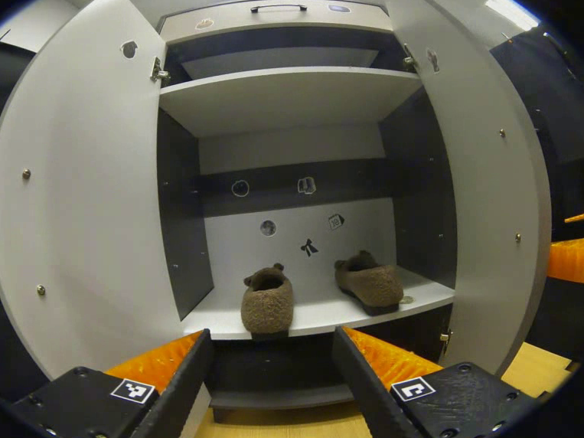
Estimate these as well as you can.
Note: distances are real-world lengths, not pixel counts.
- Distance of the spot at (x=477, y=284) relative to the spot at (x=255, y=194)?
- approximately 19.8 inches
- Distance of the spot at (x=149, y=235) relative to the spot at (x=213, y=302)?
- approximately 9.3 inches
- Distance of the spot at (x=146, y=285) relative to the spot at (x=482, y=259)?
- approximately 19.5 inches
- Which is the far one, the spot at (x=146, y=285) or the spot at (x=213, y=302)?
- the spot at (x=213, y=302)
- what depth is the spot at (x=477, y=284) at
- approximately 11.1 inches
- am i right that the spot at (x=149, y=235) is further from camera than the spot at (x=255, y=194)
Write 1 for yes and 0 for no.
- 0
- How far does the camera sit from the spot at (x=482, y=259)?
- approximately 10.8 inches
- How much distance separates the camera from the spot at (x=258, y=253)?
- approximately 22.7 inches
